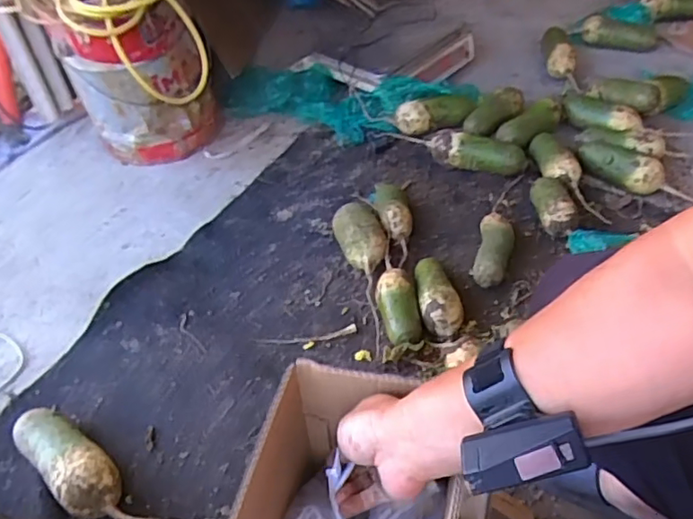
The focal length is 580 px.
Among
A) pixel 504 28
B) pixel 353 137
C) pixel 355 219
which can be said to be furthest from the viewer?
pixel 504 28

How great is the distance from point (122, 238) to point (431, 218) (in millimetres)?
577

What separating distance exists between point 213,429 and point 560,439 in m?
0.643

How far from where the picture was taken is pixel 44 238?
1.142 meters

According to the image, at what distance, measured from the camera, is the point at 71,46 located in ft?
3.553

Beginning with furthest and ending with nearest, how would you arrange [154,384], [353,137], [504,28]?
[504,28] > [353,137] > [154,384]

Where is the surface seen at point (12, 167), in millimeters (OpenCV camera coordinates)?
(-687, -176, 1313)

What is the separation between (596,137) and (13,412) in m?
1.109

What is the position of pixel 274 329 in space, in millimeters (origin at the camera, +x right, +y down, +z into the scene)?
(-118, 121, 969)

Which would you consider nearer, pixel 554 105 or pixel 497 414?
pixel 497 414

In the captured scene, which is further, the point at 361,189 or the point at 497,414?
the point at 361,189

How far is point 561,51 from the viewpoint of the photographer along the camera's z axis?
128.4cm

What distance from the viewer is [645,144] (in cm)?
109.8

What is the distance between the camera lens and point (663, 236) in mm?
320

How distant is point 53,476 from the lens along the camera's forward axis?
741 mm

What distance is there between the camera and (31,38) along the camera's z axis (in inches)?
46.26

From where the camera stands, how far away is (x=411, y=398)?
1.306 ft

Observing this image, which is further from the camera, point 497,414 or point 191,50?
point 191,50

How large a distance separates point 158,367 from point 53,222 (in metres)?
0.411

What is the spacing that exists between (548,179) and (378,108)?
14.83 inches

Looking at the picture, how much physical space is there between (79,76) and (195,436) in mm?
687

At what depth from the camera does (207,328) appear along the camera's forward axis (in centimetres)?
97.3

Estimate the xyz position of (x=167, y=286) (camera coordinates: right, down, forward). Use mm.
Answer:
(-300, 54, 1019)
